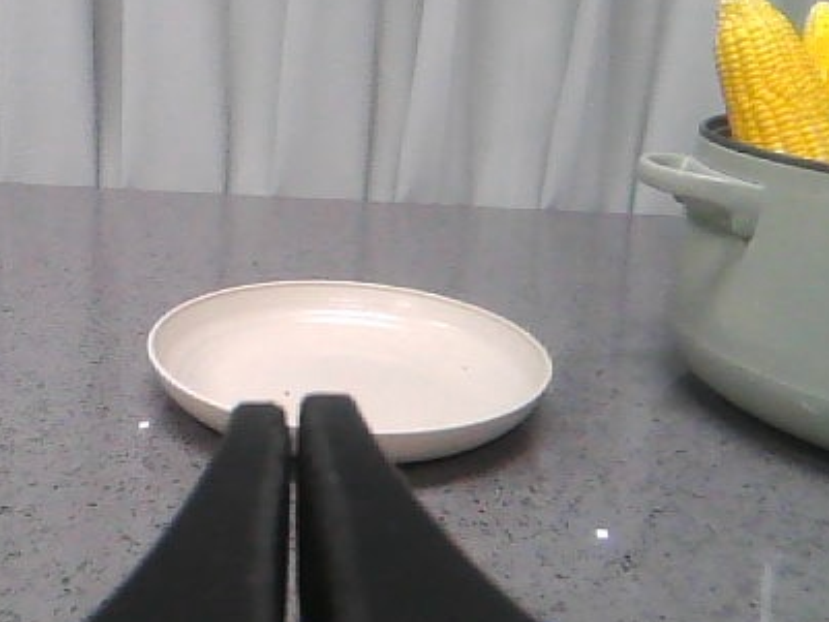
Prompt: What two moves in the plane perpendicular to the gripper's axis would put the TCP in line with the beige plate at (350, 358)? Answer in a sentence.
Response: Move the gripper 0.039 m to the right and 0.201 m down.

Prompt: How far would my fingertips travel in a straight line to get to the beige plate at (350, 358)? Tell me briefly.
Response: Roughly 0.425 m.

